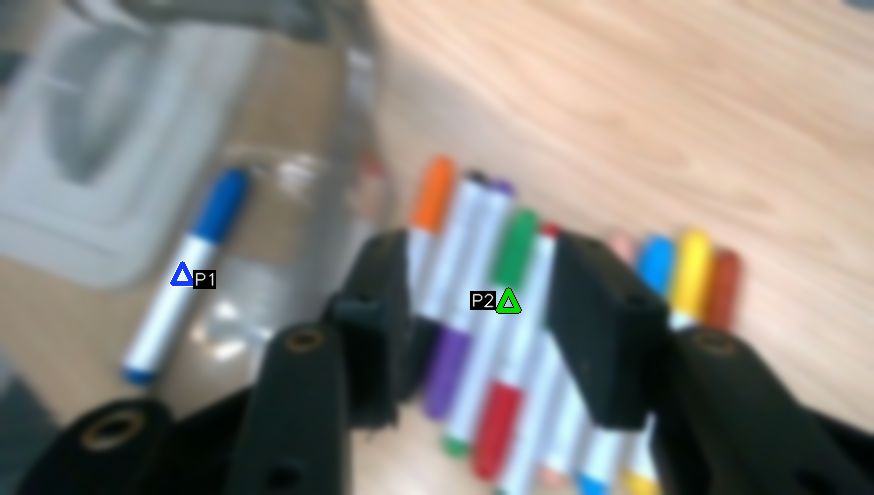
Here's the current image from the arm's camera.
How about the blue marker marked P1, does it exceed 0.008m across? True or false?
True.
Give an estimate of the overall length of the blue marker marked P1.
Approximately 0.138m.
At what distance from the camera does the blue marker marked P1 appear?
Approximately 0.265m.
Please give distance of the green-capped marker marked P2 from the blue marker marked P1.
Approximately 0.191m.
